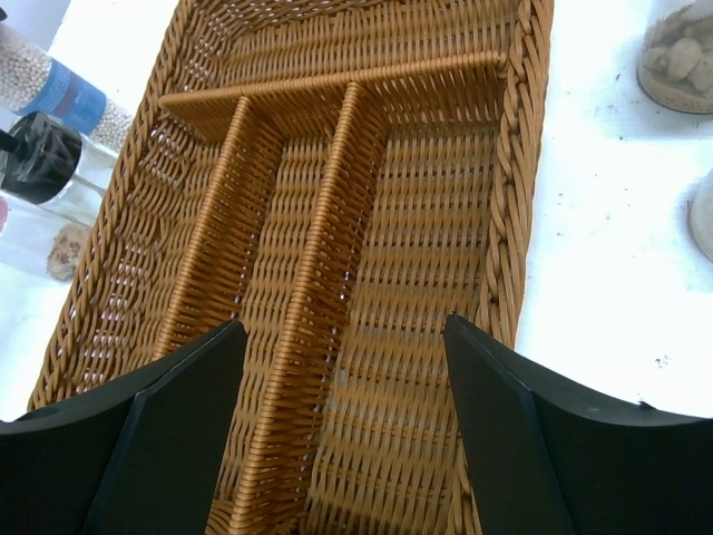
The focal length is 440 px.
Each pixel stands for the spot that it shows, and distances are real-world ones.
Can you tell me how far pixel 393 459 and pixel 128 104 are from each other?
1.476 ft

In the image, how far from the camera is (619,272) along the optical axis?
0.717ft

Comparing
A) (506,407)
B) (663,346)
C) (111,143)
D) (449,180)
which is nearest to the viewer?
(506,407)

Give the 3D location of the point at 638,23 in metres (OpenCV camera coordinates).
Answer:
(0.164, -0.144, 0.252)

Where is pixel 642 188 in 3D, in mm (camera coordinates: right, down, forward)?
(148, -43, 225)

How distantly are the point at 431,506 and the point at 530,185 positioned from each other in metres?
0.160

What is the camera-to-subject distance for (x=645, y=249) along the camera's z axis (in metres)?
0.216

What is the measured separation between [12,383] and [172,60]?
0.330m

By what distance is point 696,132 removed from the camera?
222 mm

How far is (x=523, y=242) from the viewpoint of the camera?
181 mm

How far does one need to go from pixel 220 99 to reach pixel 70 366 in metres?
0.210

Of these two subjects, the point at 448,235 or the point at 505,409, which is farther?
the point at 448,235

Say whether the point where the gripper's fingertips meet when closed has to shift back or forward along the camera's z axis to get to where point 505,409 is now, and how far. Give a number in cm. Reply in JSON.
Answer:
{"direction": "back", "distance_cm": 6.0}

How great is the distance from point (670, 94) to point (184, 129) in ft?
1.090

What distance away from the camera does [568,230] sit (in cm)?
23.5

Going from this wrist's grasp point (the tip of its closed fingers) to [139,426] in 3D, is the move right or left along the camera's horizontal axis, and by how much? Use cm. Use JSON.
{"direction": "left", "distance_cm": 3.4}

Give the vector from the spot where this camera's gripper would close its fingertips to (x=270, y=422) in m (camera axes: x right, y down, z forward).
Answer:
(-0.037, 0.053, 0.059)

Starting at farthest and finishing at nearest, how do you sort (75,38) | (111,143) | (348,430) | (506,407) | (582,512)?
1. (75,38)
2. (111,143)
3. (348,430)
4. (506,407)
5. (582,512)

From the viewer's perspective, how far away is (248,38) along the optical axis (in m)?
0.385

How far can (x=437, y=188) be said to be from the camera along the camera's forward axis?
0.268 m

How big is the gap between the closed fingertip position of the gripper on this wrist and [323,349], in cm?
10.2

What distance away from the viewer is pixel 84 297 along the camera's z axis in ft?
0.992

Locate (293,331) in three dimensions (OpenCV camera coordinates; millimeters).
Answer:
(-32, 30, 219)

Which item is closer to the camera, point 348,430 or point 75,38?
point 348,430

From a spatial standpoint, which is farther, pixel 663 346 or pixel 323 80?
pixel 323 80

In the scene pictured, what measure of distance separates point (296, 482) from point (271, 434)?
1.69 inches

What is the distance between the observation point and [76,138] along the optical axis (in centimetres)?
31.1
